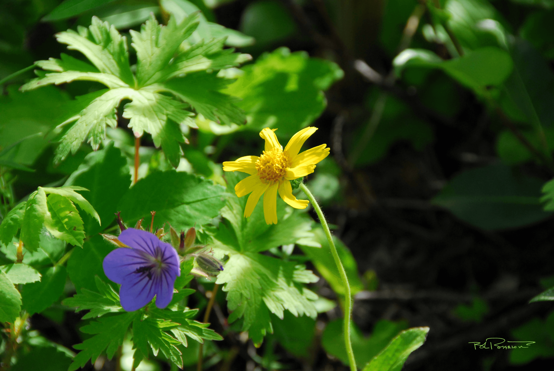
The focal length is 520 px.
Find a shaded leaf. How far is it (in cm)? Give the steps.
Location: (173, 199)
Edge pixels: (119, 201), (224, 198)
Size in pixels = √((224 − 119)² + (201 − 198)²) = 105 px
Real size ≈ 4.5 cm
Distance from the camera = focal length × real size / size in pixels = 520 × 4.5 / 105 = 22.3 cm
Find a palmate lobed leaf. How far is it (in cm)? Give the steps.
Location: (145, 83)
Edge pixels: (20, 88), (250, 58)
Size in pixels = √((250 − 20)² + (88 − 58)²) = 232 px
Real size ≈ 10.3 cm
Distance from the camera = focal length × real size / size in pixels = 520 × 10.3 / 232 = 23.1 cm
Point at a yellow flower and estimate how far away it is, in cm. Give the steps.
Location: (276, 172)
Edge pixels: (244, 208), (316, 128)
Size in pixels = √((316 − 244)² + (208 − 128)²) = 108 px
Real size ≈ 4.3 cm
Distance from the camera = focal length × real size / size in pixels = 520 × 4.3 / 108 = 20.7 cm
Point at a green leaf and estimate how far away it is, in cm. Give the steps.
Location: (259, 269)
Edge pixels: (239, 176), (271, 331)
Size in pixels = √((271 − 239)² + (331 − 176)²) = 158 px
Real size ≈ 6.8 cm
Distance from the camera = focal length × real size / size in pixels = 520 × 6.8 / 158 = 22.4 cm
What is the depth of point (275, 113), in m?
0.30
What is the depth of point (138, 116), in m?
0.22
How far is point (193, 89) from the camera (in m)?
0.23
